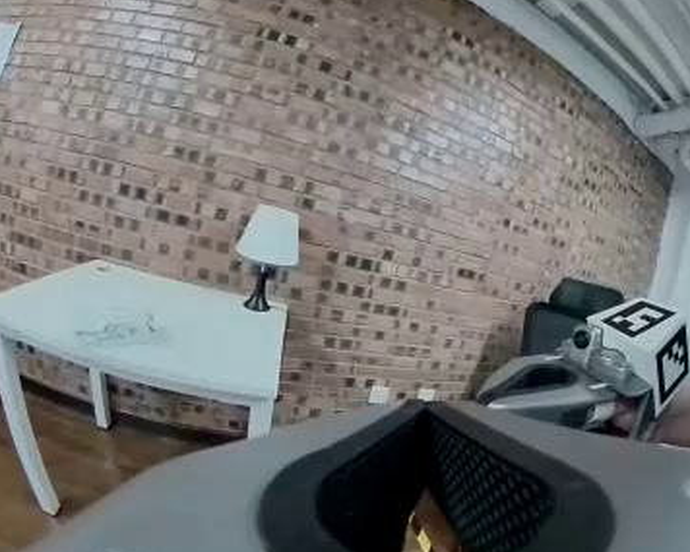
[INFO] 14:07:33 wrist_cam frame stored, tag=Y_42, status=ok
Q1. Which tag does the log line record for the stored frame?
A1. The log line records the tag Y_42.

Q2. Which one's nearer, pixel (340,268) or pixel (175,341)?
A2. pixel (175,341)

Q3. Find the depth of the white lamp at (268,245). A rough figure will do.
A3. 38 inches

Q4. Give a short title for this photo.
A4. Room with a brick wall

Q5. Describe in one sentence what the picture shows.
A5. A wide-angle view from a gripper shows a white table with a lamp on it against a brick wall, with another gripper device bearing black-and-white markers at the right.

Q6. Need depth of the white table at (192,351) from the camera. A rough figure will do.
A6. 27 inches

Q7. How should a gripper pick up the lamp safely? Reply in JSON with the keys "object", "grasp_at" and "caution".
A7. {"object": "lamp", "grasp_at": "the dark stem below the shade", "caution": "keep it upright and avoid squeezing the shade"}

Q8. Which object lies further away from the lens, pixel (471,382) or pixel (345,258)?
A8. pixel (471,382)

